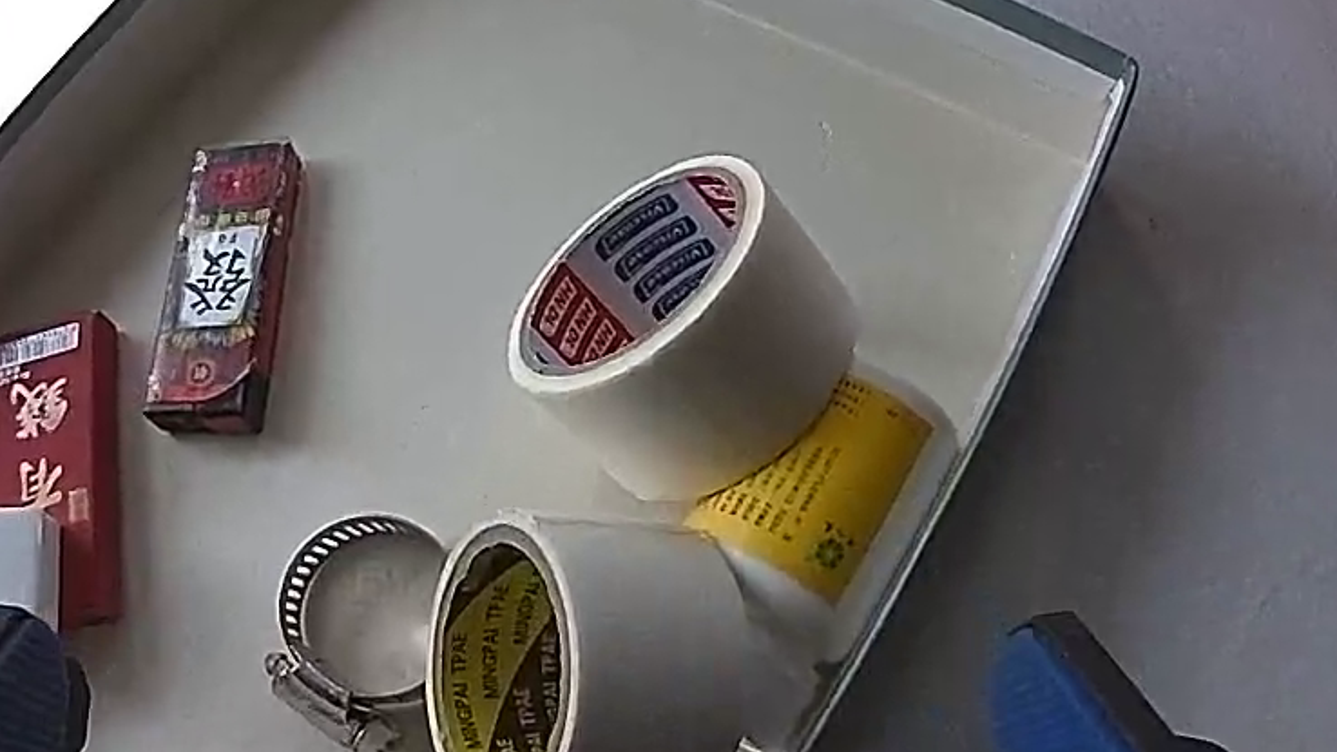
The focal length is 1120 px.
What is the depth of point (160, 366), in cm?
22.0
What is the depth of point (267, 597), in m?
0.20
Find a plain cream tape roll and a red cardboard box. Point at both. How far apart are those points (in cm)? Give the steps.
Plain cream tape roll: pixel (687, 336), depth ≈ 15.8 cm
Red cardboard box: pixel (42, 433), depth ≈ 21.7 cm
Gap in the image plane ≈ 12.6 cm
Depth gap = 21.7 − 15.8 = 5.9 cm
Distance = √(gap in the image plane² + depth gap²) = √(12.6² + 5.9²) = 13.9 cm
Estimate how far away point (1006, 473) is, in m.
0.20
